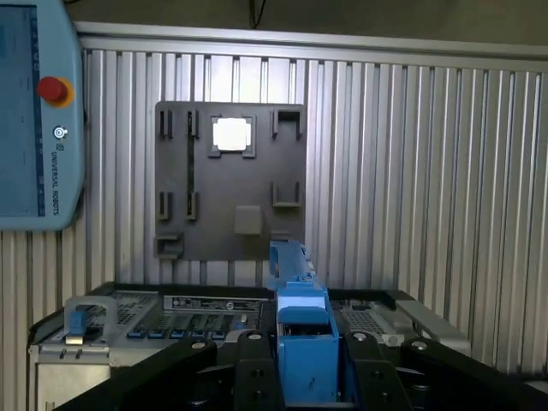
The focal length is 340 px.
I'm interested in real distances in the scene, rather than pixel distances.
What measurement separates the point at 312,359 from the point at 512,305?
20.65 inches

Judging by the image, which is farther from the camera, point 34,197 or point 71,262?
point 71,262

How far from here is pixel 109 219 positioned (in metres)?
0.461

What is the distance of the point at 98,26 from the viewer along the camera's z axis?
450 mm

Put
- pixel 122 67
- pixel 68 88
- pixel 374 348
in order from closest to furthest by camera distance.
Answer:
1. pixel 374 348
2. pixel 68 88
3. pixel 122 67

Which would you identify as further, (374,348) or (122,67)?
(122,67)

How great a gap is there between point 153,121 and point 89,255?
0.677 feet

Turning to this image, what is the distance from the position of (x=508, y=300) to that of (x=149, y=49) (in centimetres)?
62.6

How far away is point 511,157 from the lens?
19.24 inches

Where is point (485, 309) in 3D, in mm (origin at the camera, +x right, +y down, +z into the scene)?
(313, 148, 494)

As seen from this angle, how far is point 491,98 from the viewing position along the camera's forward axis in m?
0.486

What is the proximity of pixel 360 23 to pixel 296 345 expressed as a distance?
1.436 m

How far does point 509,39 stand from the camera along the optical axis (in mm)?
1331

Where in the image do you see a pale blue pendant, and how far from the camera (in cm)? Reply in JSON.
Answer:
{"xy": [35, 110], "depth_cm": 41.5}

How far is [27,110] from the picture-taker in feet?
1.361

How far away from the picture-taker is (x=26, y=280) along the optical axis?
469 mm

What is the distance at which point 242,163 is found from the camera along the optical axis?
1.517 ft

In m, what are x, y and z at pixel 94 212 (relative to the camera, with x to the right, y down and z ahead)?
(-0.246, 0.005, 0.460)
